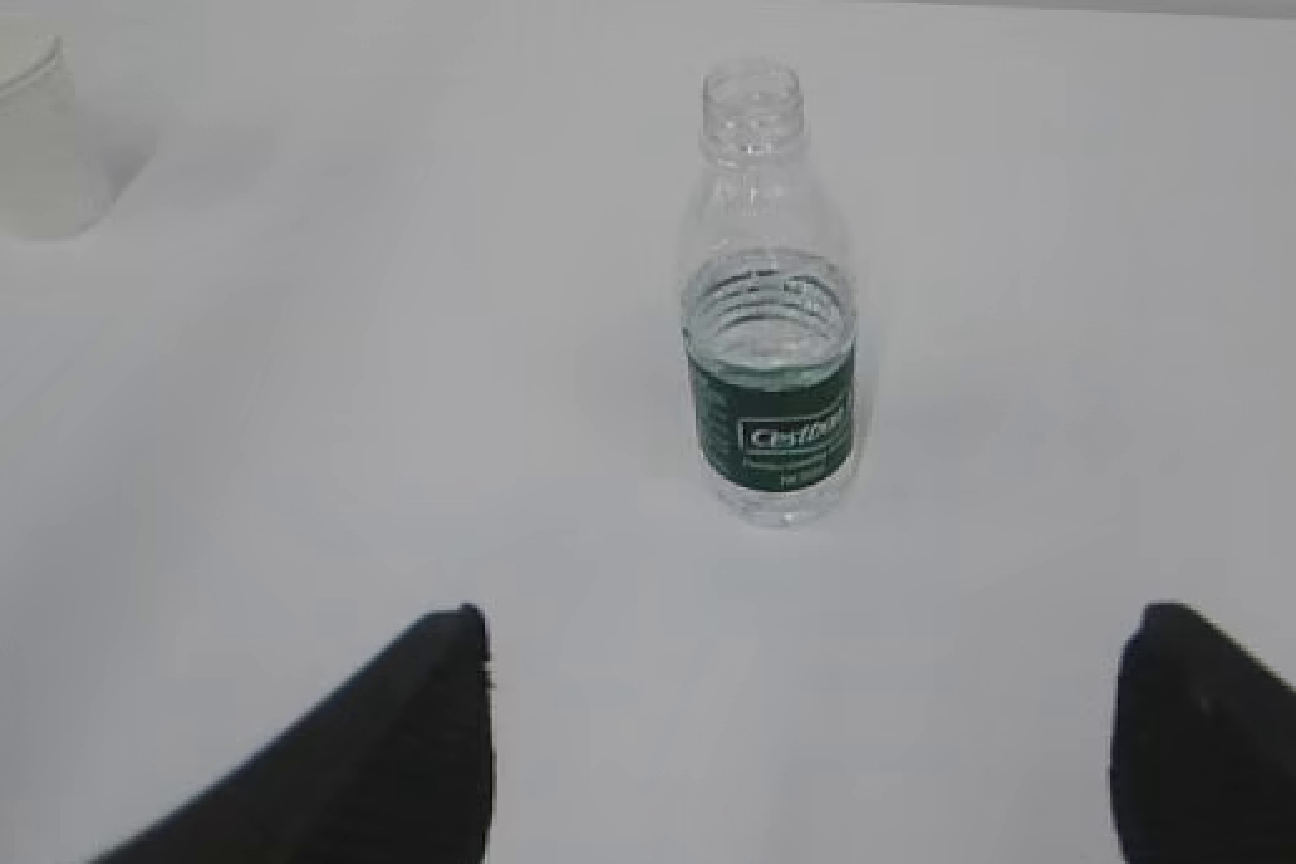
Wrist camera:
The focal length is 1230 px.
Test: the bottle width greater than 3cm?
yes
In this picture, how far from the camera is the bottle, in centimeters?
39.0cm
